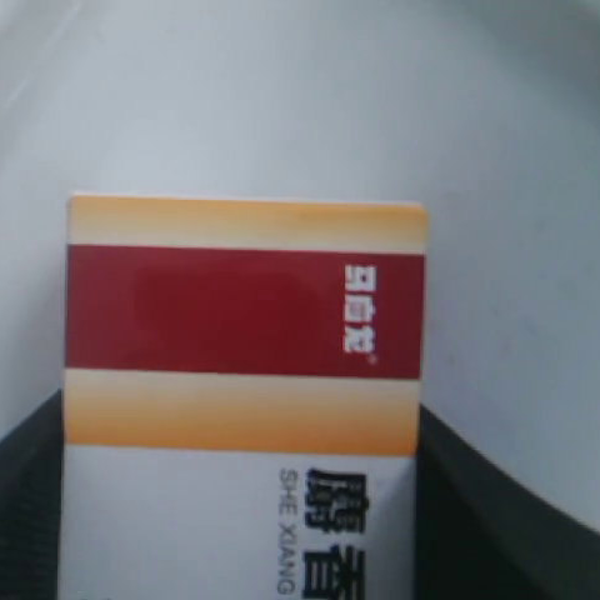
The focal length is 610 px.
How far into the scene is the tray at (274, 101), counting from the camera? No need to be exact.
13 centimeters.
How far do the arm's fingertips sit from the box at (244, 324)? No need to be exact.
3 centimeters.
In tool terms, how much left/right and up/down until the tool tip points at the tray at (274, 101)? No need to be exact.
1 centimeter right, 6 centimeters up.
